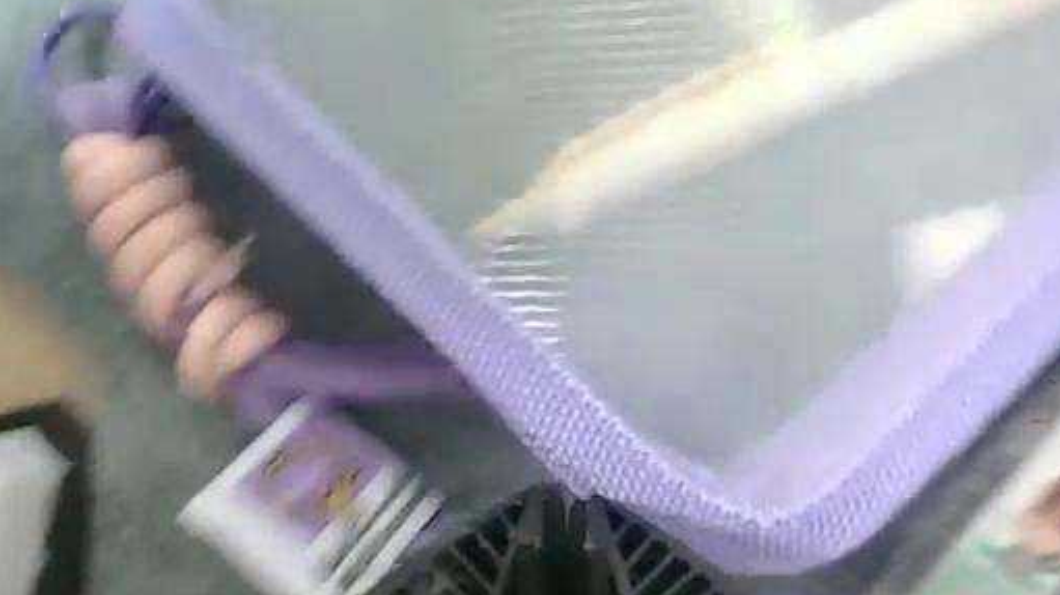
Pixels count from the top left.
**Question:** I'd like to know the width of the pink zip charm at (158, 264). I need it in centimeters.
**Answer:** Around 2 centimeters, I'd say.

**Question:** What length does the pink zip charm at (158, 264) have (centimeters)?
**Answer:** My estimate is 5 centimeters.

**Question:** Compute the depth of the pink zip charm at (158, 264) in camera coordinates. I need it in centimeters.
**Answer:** The pink zip charm at (158, 264) sits about 16 centimeters away.

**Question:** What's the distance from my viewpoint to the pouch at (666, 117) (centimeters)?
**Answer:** It's 15 centimeters away.

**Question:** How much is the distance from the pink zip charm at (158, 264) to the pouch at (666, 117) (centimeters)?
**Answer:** ~9 centimeters

